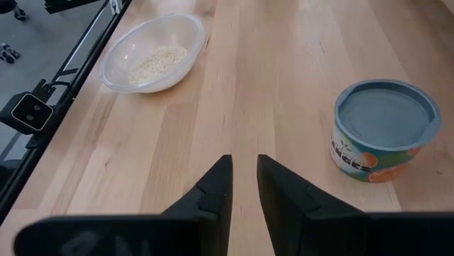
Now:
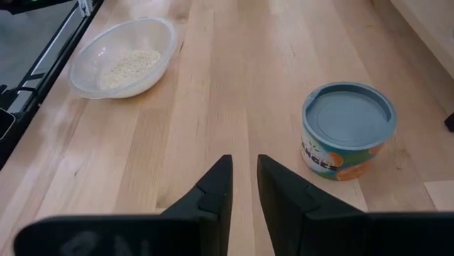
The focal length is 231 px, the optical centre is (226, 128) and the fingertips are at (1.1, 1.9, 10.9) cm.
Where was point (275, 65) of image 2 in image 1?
[303, 62]
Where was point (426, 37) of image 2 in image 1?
out of view
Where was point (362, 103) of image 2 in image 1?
[401, 102]
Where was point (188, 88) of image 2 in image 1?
[214, 85]
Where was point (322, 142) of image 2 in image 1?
[355, 141]
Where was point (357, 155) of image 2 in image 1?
[394, 156]
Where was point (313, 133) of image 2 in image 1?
[346, 132]
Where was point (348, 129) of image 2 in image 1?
[385, 128]
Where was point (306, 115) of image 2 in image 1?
[339, 113]
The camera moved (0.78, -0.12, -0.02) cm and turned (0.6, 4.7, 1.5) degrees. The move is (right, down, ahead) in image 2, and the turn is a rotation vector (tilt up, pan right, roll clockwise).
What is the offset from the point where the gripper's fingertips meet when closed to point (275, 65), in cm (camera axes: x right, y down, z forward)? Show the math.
In image 1: (303, 62)
Lens distortion: small
Corrected for the turn = (303, 62) rotated by (-0.6, -4.7, -1.5) degrees = (281, 64)
Disparity in x = 281 − 275 = 6 px, too small to triangulate
Estimated depth ≈ 29.8 cm
Right of the camera = (x − centre x) × depth / focal length = (275 − 226) × 29.8 / 231 = 6.3 cm
Down from the camera = (y − centre y) × depth / focal length = (65 − 128) × 29.8 / 231 = -8.1 cm
Offset = (right, down, depth) − fingertips = (6.3, -8.1, 29.8) − (1.1, 1.9, 10.9) = (5.2, -10.0, 18.9) cm
If I closed now, would that point be between the fingertips? no
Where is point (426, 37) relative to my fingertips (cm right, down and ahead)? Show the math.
In image 1: out of view, so can't triangulate
Estimated depth ≈ 22.1 cm
Right of the camera ≈ 19.4 cm
Down from the camera ≈ -8.8 cm
Offset = (right, down, depth) − fingertips = (19.4, -8.8, 22.1) − (1.1, 1.9, 10.9) = (18.3, -10.7, 11.2) cm
If I closed now, would that point be between the fingertips? no
